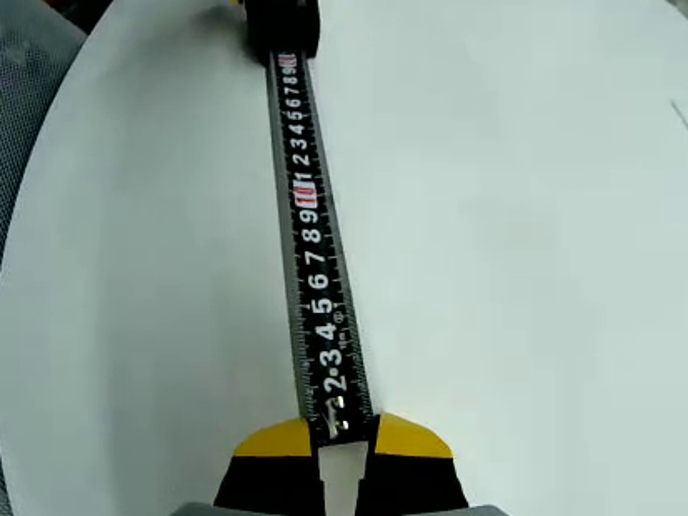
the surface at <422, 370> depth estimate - 136 millimetres
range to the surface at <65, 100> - 192 millimetres
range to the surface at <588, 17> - 257 millimetres
